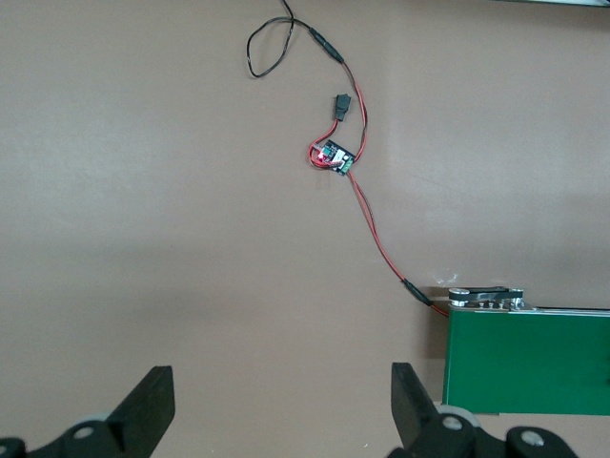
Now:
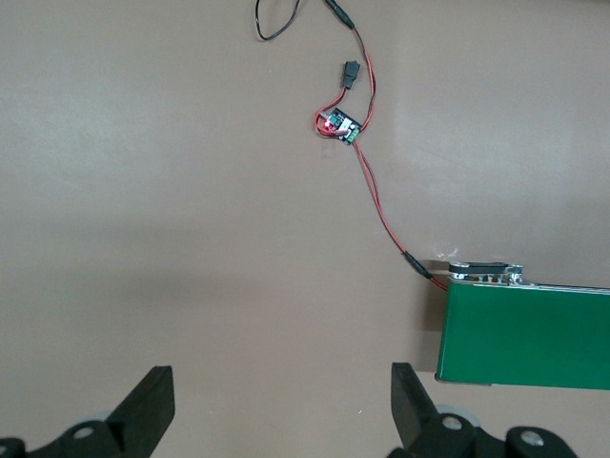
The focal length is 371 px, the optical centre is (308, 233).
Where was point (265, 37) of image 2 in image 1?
[257, 75]
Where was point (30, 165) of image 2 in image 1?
[29, 206]
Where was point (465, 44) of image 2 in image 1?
[453, 73]
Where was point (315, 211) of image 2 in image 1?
[312, 242]
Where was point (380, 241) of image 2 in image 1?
[379, 270]
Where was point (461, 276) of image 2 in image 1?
[462, 303]
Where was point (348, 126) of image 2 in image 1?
[341, 157]
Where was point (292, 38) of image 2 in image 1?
[283, 74]
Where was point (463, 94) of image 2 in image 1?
[454, 122]
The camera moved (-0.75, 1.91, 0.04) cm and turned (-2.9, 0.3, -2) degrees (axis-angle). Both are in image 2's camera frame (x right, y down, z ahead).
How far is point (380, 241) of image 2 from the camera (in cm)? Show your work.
In image 1: (379, 270)
Lens distortion: small
Without the rotation = (379, 270) rotated by (2.9, -0.3, 2) degrees = (376, 253)
Shift in y = 253 - 241 = 12 px
Pixels from centre = 253 - 233 = 20 px
Depth = (focal length * move down - pixels from centre * move ahead) / shift = (371 * 1.91 - 20 * 0.04) / 12 = (708.61 - 0.8) / 12 = 707.81 / 12 = 59.0 cm
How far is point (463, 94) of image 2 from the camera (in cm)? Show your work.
In image 1: (454, 122)
Lens distortion: small
Without the rotation = (454, 122) rotated by (2.9, -0.3, 2) degrees = (458, 107)
Shift in y = 107 - 94 = 13 px
Pixels from centre = 107 - 233 = -126 px
Depth = (focal length * move down - pixels from centre * move ahead) / shift = (371 * 1.91 - (-126) * 0.04) / 13 = (708.61 - (-5.04)) / 13 = 713.65 / 13 = 54.9 cm
